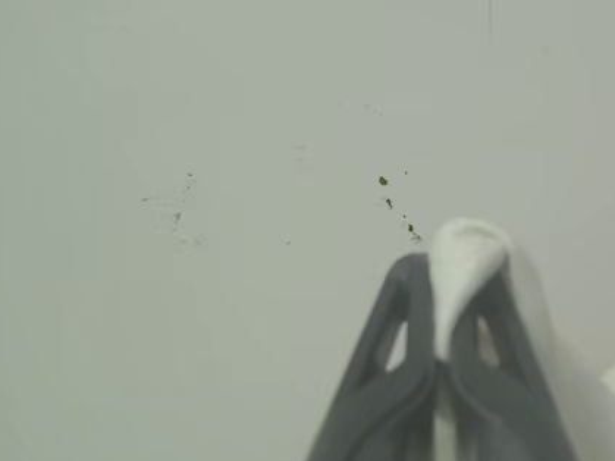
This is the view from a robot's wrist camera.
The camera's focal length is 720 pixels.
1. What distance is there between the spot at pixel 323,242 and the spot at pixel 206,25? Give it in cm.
~12.6 cm
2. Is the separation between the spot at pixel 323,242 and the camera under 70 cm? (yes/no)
Yes
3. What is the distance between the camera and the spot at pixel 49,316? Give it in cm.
~39.0 cm
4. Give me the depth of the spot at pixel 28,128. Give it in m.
~0.393 m
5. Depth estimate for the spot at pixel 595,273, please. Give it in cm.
~39.4 cm
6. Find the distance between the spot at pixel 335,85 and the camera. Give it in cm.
~38.5 cm
